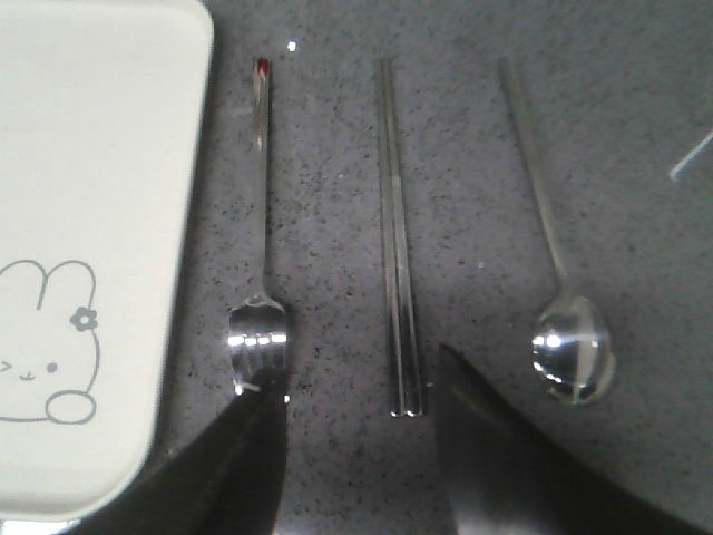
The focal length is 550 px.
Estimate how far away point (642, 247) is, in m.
0.267
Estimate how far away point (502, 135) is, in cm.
28.7
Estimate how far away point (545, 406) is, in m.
0.240
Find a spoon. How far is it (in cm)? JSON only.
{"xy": [573, 357], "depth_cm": 24.8}
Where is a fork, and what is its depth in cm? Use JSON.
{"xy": [256, 322], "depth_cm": 24.5}
